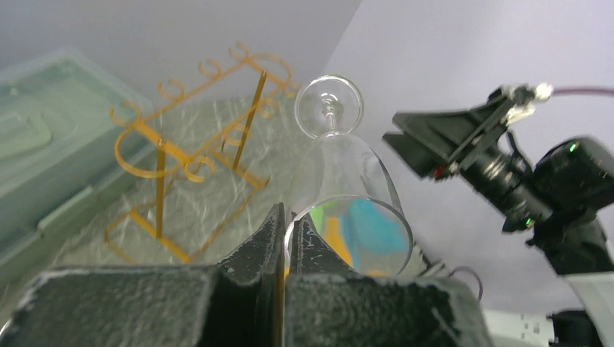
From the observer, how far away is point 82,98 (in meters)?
0.50

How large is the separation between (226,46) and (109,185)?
0.43 metres

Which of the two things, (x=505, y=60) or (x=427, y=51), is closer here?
(x=505, y=60)

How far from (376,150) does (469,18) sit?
42.4 centimetres

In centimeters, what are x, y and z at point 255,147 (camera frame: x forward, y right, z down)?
(86.9, -13.9, -7.7)

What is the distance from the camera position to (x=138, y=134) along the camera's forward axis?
578 mm

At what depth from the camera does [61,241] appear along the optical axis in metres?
0.55

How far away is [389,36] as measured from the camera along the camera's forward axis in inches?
33.44

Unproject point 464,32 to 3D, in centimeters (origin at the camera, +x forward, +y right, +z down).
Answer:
(70.6, 36.1, -32.5)

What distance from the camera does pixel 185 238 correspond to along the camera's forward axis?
2.154 feet

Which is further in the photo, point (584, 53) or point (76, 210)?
point (584, 53)

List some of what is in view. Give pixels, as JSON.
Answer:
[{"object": "wine glass rack", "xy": [159, 155]}]

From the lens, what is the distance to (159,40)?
2.172ft

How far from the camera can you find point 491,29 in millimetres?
663

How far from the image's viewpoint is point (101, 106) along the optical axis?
1.675 ft

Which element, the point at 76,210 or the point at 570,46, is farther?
the point at 570,46

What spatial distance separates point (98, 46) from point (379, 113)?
712mm

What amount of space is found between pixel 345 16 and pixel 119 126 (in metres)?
0.69
